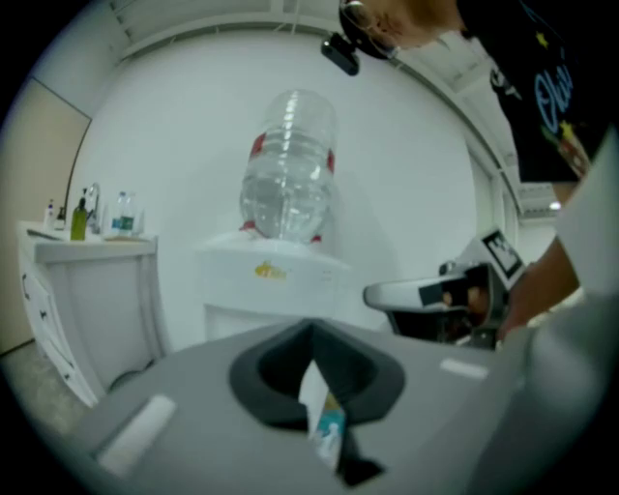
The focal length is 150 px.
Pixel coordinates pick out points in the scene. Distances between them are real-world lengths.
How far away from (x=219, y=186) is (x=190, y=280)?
1.369 feet

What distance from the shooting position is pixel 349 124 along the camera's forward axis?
653 millimetres

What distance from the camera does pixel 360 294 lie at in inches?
26.45

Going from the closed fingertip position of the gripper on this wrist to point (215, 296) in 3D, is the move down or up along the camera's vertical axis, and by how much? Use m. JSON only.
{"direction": "down", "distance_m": 0.032}

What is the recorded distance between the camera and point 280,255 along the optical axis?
239 mm

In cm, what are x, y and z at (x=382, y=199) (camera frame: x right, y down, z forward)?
(37.6, -24.8, 69.7)

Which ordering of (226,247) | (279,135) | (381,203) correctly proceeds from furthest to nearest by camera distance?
(381,203)
(279,135)
(226,247)

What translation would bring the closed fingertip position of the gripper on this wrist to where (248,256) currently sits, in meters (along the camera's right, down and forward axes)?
(-0.110, -0.038, 0.119)

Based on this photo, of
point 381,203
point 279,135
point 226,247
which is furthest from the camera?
point 381,203

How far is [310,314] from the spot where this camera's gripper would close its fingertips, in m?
0.154

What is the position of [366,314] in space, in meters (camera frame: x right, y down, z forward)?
(0.286, 0.349, 0.685)

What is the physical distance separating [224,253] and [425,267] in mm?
1045

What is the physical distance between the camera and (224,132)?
1.695 ft

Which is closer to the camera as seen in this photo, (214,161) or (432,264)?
(214,161)

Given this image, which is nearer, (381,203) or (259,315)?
(259,315)

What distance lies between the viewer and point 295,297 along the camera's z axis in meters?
0.243

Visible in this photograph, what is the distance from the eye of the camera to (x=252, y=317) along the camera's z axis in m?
0.252

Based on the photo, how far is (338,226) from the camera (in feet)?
2.101

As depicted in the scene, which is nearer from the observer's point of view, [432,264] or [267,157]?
[267,157]

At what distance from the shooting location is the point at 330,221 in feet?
2.069

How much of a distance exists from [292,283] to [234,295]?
0.102m

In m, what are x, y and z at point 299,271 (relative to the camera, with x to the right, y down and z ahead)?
(-0.019, 0.041, 0.244)

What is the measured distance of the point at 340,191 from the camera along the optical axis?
642mm

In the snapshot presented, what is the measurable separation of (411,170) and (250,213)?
98.3cm

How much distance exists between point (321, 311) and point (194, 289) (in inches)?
22.53

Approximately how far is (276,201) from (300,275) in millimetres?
161

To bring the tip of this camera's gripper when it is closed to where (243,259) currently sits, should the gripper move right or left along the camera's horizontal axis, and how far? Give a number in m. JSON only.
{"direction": "left", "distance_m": 0.118}
